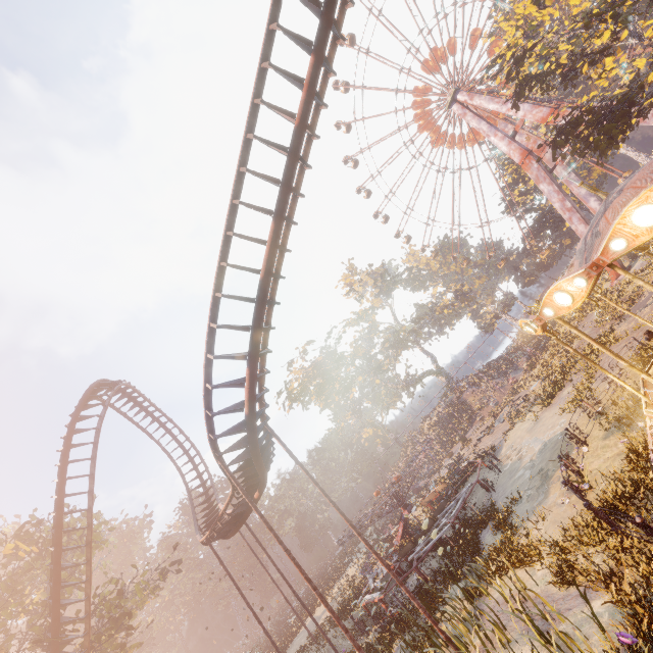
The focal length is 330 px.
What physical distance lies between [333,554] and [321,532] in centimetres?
404

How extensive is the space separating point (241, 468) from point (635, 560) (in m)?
11.9

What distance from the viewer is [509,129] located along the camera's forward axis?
4078cm

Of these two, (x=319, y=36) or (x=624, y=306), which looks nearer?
(x=319, y=36)

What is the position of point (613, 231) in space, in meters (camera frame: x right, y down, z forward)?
(5.26, -1.75, 5.98)

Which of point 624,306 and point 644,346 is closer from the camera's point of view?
point 644,346

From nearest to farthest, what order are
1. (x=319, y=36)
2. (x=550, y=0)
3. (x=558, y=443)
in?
(x=319, y=36) → (x=558, y=443) → (x=550, y=0)

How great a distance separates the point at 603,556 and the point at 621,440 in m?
4.47

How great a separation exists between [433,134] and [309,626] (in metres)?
59.6

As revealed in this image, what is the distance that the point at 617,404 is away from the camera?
540 inches

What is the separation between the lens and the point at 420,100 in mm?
44031

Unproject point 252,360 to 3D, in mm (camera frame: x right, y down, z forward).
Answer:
(-2317, 1071, 10227)

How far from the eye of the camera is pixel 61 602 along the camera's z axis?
683 inches

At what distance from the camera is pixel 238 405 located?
10844mm

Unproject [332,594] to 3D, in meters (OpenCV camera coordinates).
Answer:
(0.54, 25.70, 31.33)

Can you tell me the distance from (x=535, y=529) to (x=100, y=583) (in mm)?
74398

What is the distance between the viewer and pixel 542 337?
49.0 metres

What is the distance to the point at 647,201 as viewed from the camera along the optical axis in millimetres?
5609

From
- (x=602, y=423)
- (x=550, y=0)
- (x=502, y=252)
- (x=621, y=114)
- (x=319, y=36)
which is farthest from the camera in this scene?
(x=502, y=252)

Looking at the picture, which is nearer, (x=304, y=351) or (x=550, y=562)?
(x=550, y=562)

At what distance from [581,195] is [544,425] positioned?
3465 centimetres

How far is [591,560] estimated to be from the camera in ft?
27.9

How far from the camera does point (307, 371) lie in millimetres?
53562
